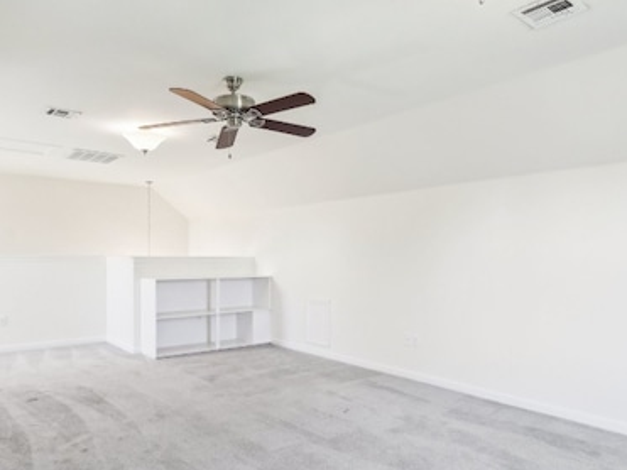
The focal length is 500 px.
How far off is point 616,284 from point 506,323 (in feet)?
3.35

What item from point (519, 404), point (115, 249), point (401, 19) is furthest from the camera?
point (115, 249)

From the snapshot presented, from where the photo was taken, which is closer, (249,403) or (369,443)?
(369,443)

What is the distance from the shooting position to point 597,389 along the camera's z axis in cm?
414

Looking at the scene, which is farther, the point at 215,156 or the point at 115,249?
the point at 115,249

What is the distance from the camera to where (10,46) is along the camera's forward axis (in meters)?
3.08

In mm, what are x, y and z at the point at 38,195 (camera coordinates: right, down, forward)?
(-4404, -626, 7926)

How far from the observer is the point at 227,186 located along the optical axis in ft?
25.1

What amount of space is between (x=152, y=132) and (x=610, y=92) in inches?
147

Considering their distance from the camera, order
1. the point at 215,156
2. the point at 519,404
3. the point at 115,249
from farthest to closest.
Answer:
1. the point at 115,249
2. the point at 215,156
3. the point at 519,404

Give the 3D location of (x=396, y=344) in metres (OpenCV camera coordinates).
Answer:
(0.94, 1.26, 5.80)

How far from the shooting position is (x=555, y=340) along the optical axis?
14.5 ft

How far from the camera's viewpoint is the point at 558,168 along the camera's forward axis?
444 cm

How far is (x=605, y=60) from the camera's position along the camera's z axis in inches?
131

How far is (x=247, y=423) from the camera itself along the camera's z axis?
13.4 ft

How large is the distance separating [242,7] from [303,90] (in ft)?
4.34

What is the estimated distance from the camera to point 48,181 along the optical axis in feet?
26.3

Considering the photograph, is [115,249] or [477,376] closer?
[477,376]

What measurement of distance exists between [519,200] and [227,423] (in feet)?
10.8

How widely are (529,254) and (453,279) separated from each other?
85 centimetres

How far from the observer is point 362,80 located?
3.74 metres

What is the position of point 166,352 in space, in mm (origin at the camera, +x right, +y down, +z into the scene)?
(-2029, 1620, 6813)

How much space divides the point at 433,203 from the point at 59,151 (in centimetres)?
444
